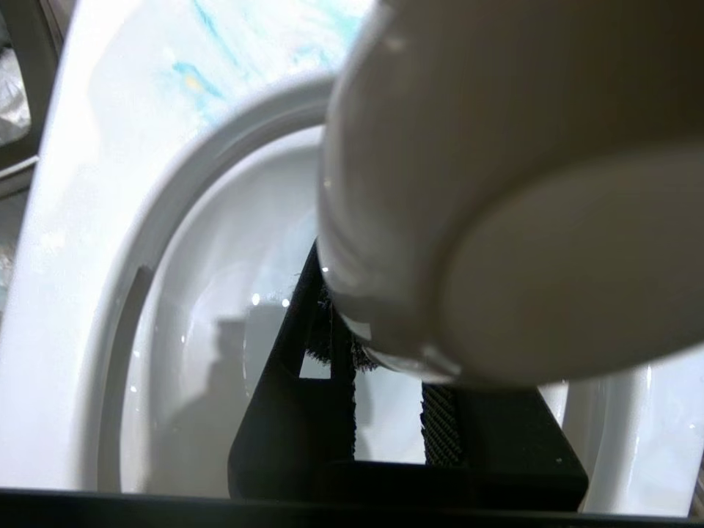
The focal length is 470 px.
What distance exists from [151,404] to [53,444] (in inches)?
3.09

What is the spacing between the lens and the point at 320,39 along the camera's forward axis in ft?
0.832

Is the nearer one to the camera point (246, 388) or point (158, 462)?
point (158, 462)

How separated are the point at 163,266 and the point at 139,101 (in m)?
0.101

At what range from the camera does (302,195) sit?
36.2 cm

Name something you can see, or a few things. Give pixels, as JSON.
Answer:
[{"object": "bowl", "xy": [589, 245]}]

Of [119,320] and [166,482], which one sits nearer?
[119,320]

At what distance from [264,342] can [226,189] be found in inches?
5.28

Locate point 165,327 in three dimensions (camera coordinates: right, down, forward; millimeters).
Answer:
(-119, 41, 299)

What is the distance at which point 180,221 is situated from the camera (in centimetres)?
29.0

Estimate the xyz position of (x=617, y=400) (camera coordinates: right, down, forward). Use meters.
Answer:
(0.153, 0.079, 0.277)

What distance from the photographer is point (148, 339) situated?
0.919 feet

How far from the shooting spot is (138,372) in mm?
272

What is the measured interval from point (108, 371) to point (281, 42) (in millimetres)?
193

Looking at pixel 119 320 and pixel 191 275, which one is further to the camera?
pixel 191 275

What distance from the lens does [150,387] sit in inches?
11.32

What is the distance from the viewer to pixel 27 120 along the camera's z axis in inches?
16.82

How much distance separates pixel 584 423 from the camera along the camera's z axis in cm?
29.7
